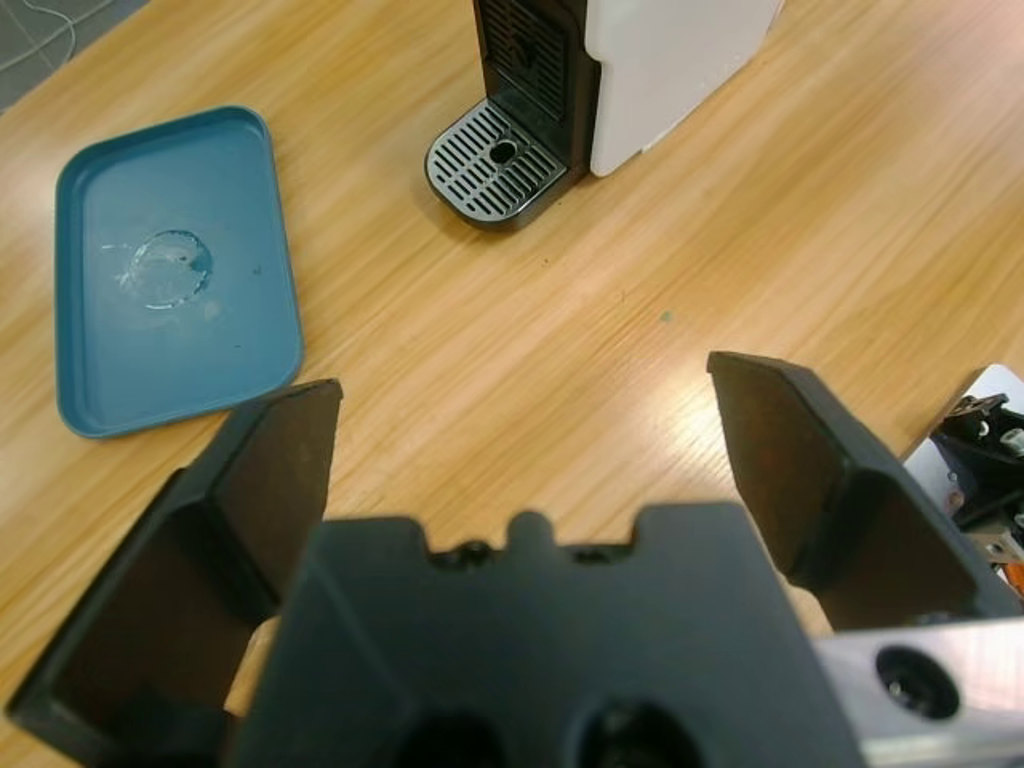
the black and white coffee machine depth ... 263 mm
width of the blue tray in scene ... 171 mm
